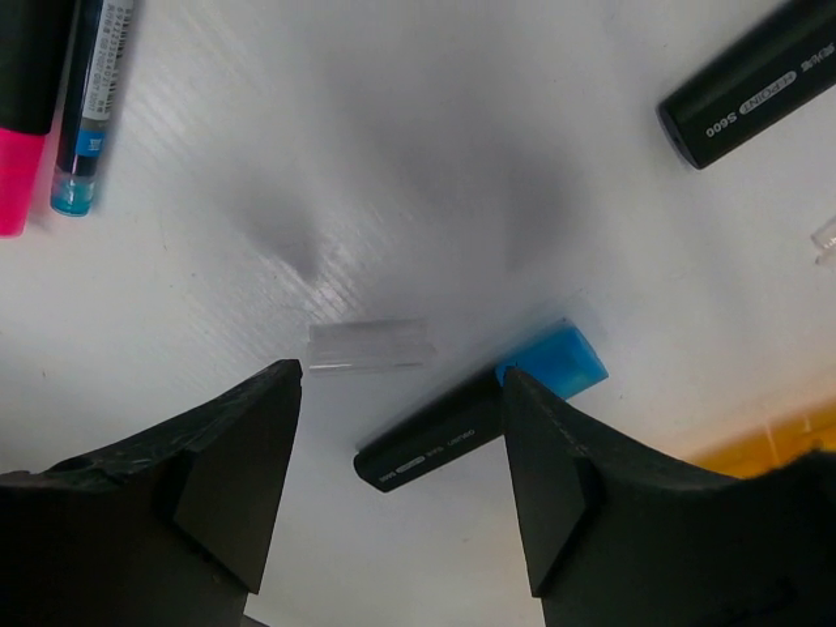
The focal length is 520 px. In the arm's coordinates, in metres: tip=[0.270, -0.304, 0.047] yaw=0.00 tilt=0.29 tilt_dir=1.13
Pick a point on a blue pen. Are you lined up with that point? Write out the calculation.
Blue pen: at (102, 18)
Going straight down, the gripper lands at: (388, 311)
Offset right in the picture ≈ -0.063 m
Offset up in the picture ≈ 0.088 m
Picture right, in the arm's axes = (cos(yaw), sin(yaw)) = (cos(0.00), sin(0.00)) = (1.000, 0.000)
Picture up, in the arm's axes = (-sin(yaw), cos(yaw)) = (0.000, 1.000)
Move = offset right · picture right + offset up · picture up = -0.063 · (1.000, 0.000) + 0.088 · (0.000, 1.000) = (-0.063, 0.088) m
New position = tip + move = (0.270, -0.304) + (-0.063, 0.088) = (0.207, -0.216) m
Distance to move = √((-0.063)² + 0.088²) = 0.108 m
Lined up (within 0.02 m)? 0.108 ≥ 0.02, so no
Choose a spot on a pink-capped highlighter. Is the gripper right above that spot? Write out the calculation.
Pink-capped highlighter: at (33, 25)
Going straight down, the gripper lands at: (388, 311)
Offset right in the picture ≈ -0.076 m
Offset up in the picture ≈ 0.087 m
Picture right, in the arm's axes = (cos(yaw), sin(yaw)) = (cos(0.00), sin(0.00)) = (1.000, 0.000)
Picture up, in the arm's axes = (-sin(yaw), cos(yaw)) = (0.000, 1.000)
Move = offset right · picture right + offset up · picture up = -0.076 · (1.000, 0.000) + 0.087 · (0.000, 1.000) = (-0.076, 0.087) m
New position = tip + move = (0.270, -0.304) + (-0.076, 0.087) = (0.194, -0.217) m
Distance to move = √((-0.076)² + 0.087²) = 0.116 m
Lined up (within 0.02 m)? 0.116 ≥ 0.02, so no
